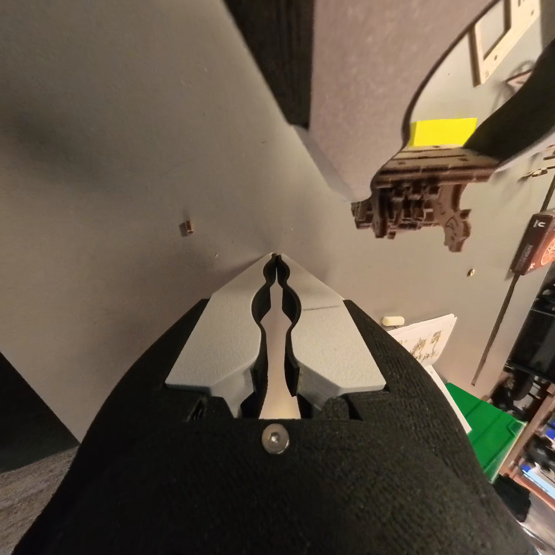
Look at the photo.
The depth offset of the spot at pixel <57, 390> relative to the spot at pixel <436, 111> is -5.4 cm.
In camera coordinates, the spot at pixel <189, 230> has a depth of 12.1 cm.
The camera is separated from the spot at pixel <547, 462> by 221.9 cm.
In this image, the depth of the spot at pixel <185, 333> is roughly 8.1 cm.
